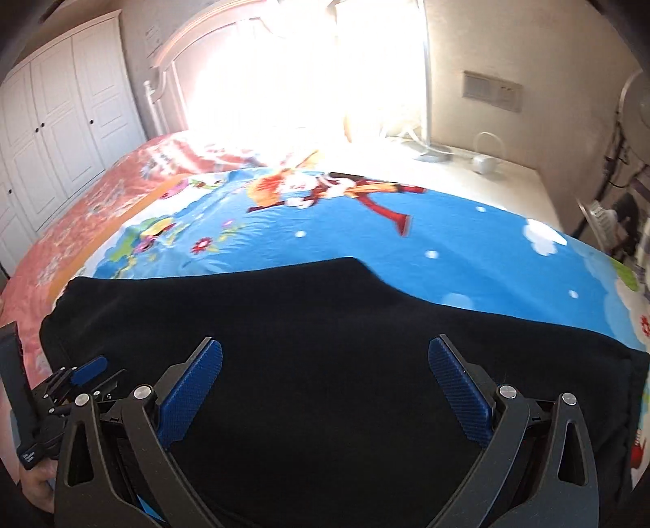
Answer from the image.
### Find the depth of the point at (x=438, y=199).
35 centimeters

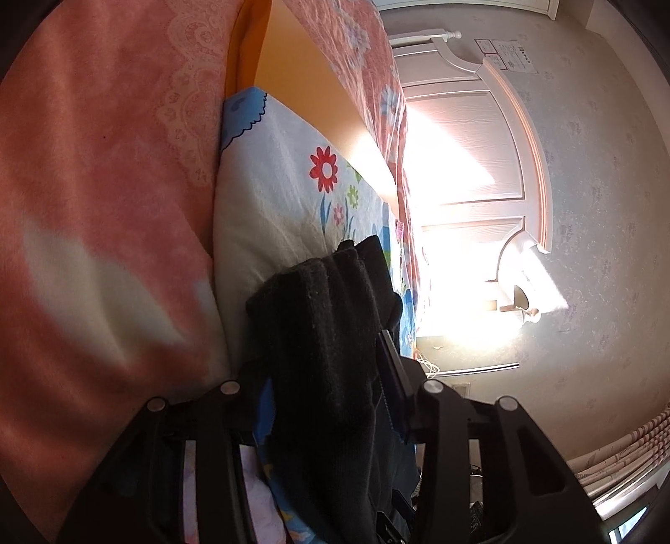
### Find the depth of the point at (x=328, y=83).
20 centimeters

